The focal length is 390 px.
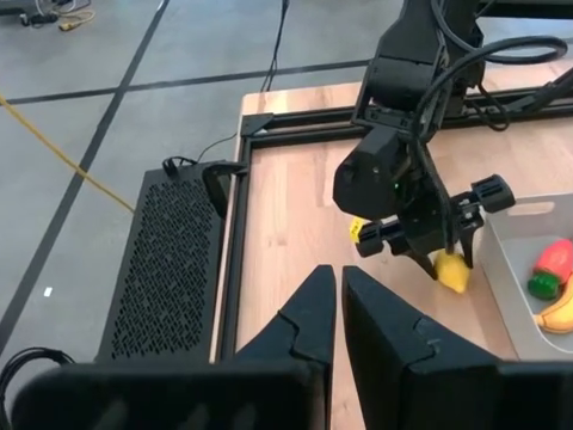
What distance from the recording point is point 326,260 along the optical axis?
0.54 metres

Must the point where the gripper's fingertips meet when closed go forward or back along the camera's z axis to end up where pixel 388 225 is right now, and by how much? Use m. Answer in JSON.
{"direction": "forward", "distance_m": 0.347}

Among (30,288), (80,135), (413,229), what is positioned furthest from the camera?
(80,135)

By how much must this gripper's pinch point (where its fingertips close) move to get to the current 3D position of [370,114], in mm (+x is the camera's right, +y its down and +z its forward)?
(68, -120, 270)

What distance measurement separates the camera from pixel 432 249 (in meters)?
0.40

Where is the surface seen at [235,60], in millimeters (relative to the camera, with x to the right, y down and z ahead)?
(-347, -1066, 2688)

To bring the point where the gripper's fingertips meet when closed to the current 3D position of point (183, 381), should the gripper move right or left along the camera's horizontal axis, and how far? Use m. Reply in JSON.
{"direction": "left", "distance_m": 0.025}

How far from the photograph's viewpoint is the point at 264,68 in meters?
2.57

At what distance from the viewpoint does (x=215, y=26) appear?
10.055ft

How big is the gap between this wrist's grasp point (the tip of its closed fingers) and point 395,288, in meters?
0.42

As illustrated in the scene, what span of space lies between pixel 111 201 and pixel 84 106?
97.8cm

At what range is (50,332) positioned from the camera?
153.0 centimetres

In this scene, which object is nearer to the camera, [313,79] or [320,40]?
[313,79]

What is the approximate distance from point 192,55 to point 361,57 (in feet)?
3.96

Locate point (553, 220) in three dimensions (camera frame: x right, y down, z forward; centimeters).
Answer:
(35.1, 0.7, 48.8)

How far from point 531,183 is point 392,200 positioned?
0.37 m

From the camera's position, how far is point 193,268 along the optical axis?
2.896 ft

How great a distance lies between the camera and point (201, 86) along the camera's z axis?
8.296 ft

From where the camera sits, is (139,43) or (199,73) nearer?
(199,73)

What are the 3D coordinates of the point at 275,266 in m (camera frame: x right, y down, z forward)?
(-0.016, 0.074, 0.551)

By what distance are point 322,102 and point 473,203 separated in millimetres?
433

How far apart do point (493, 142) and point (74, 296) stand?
1.64m

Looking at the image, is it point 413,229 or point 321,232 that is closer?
point 413,229

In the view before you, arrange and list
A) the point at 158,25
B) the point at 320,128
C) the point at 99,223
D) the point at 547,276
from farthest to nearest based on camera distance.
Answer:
the point at 158,25
the point at 99,223
the point at 320,128
the point at 547,276

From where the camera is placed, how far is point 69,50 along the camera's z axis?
311.6 centimetres

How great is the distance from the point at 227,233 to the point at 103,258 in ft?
4.49

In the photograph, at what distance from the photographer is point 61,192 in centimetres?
205.5
